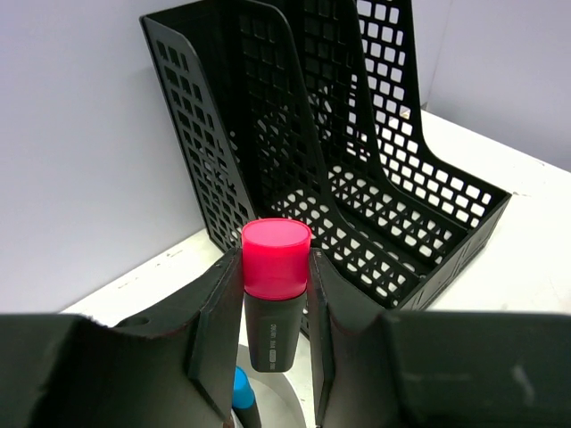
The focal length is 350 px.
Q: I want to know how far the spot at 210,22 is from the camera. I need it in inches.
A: 12.3 in
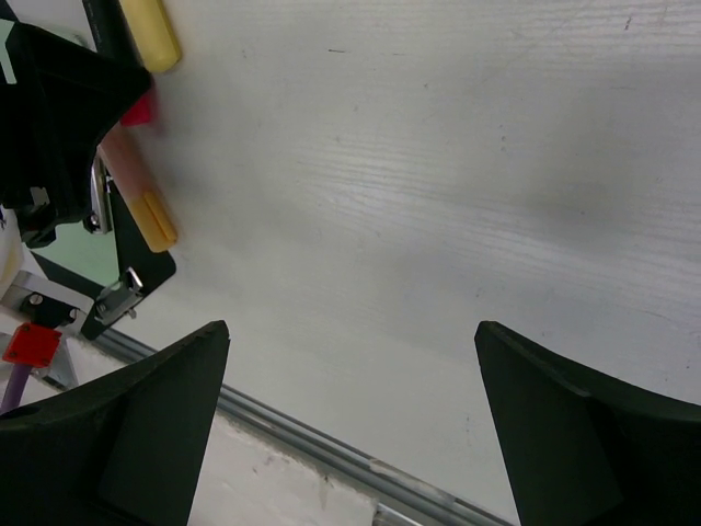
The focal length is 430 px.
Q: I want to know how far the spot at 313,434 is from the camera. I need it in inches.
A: 13.6 in
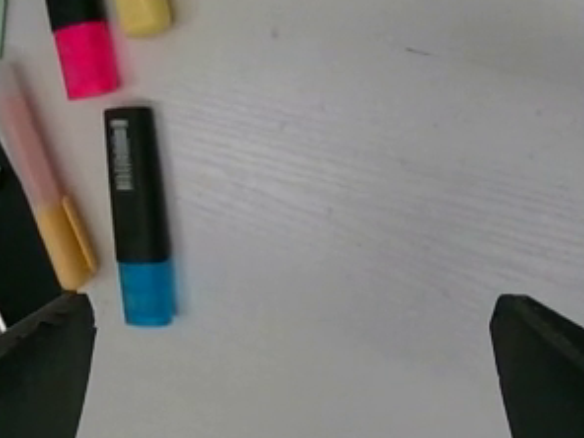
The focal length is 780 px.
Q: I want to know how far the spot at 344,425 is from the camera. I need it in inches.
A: 14.0 in
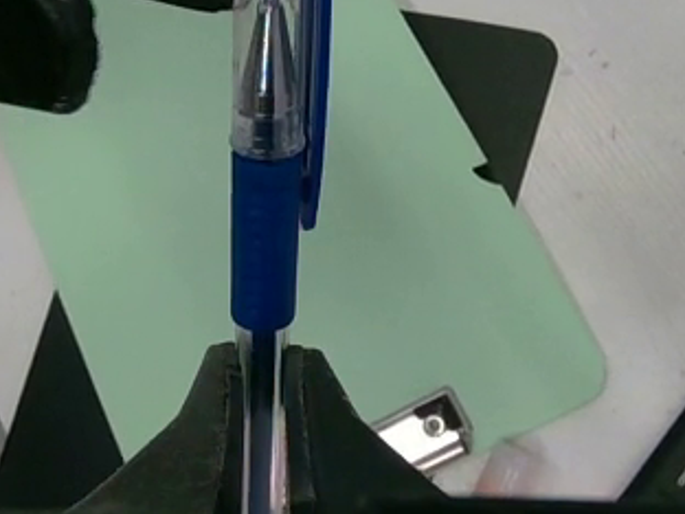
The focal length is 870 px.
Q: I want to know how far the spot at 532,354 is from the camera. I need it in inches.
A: 14.3 in
